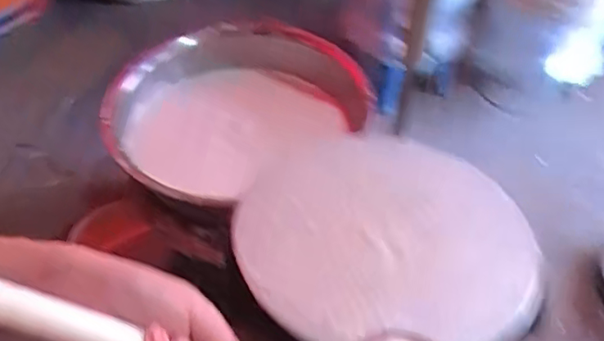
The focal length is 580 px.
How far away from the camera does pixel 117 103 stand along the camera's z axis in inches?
43.47

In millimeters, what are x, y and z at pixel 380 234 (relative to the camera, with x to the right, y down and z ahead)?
(100, 81, 739)

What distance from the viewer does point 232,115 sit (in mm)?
1216

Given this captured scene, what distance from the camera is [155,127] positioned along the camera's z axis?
3.877ft

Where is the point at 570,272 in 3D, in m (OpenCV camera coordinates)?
(0.795, 0.301, 1.719)

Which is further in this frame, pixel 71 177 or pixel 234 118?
pixel 71 177

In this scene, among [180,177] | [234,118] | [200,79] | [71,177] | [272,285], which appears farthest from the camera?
[71,177]

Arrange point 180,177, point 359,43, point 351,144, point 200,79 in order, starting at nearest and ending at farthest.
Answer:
point 351,144
point 180,177
point 200,79
point 359,43

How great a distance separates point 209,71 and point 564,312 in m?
1.203

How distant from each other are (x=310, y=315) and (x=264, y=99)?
0.734 m

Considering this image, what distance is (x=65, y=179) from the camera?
1.990m

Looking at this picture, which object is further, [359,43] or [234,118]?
[359,43]

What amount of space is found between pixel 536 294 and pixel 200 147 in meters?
0.683

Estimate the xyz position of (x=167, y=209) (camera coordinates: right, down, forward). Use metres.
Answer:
(-0.258, 0.075, 1.116)

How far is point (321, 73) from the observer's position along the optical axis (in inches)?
49.77

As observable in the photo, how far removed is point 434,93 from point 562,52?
502 mm

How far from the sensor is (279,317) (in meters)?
0.641

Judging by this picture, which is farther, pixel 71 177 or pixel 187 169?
pixel 71 177

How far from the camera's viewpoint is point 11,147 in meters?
2.084

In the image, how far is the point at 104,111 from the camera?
1.109 m

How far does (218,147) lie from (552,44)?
1551mm

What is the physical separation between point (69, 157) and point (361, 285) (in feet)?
5.395

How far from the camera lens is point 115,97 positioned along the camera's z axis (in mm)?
1096
